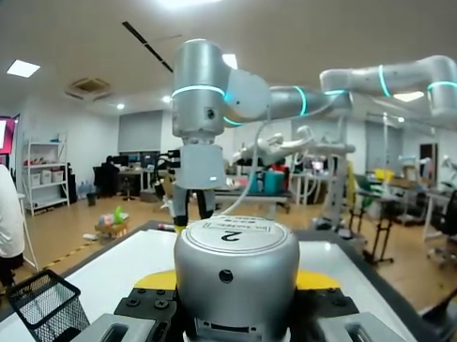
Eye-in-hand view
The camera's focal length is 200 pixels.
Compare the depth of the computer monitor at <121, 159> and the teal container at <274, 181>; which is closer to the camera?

teal container

